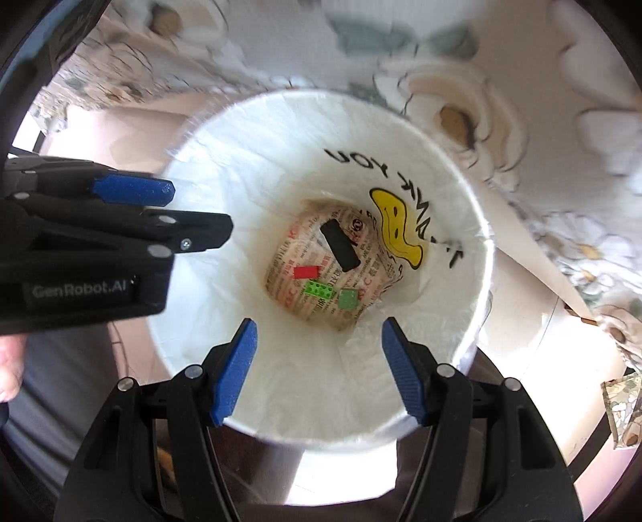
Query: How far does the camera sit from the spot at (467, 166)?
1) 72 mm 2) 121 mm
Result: 2) 121 mm
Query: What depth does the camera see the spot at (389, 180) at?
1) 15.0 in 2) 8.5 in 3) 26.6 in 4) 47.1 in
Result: 2) 8.5 in
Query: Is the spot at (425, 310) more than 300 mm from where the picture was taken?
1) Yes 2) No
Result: 2) No
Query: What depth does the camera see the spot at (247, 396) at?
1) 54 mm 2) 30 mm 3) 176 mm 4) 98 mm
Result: 3) 176 mm
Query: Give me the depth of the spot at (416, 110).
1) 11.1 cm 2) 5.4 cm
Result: 1) 11.1 cm
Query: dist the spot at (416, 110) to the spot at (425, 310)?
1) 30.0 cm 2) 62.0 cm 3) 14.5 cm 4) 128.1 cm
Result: 3) 14.5 cm
